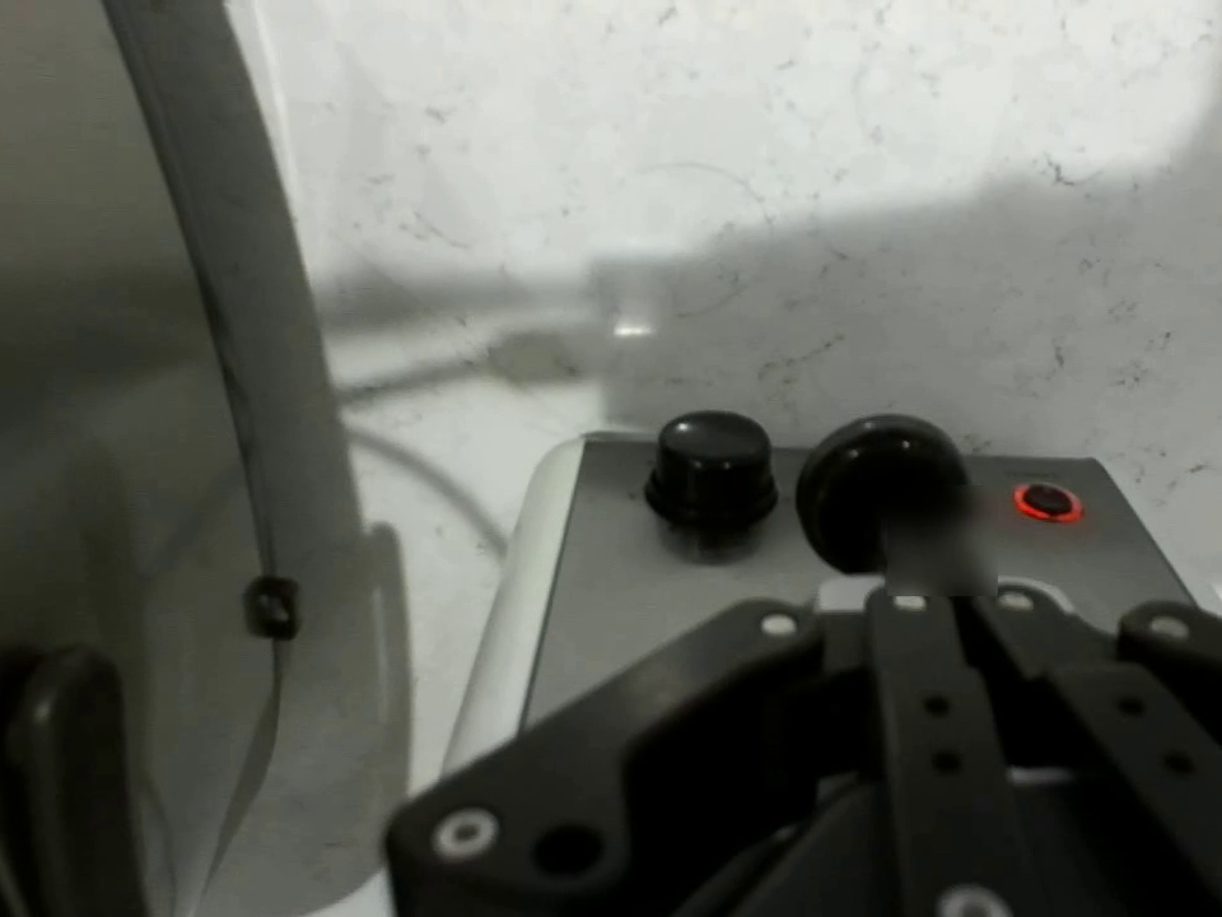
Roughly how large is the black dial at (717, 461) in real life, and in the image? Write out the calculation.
Real size ≈ 2.8 cm
Opposite edges: (701, 532), (729, 413)
Apparent size = √((729 − 701)² + (532 − 413)²) = 122 px
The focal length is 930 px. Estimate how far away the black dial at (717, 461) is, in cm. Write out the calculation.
Distance from the camera = focal length × real size ÷ apparent size = 930 × 2.8 ÷ 122 = 21.3 cm
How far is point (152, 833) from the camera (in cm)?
17.7
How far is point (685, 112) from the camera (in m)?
0.216
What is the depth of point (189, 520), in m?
0.191
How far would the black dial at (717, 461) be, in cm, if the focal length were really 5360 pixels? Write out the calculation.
Distance from the camera = focal length × real size ÷ apparent size = 5360 × 2.8 ÷ 122 = 123.0 cm
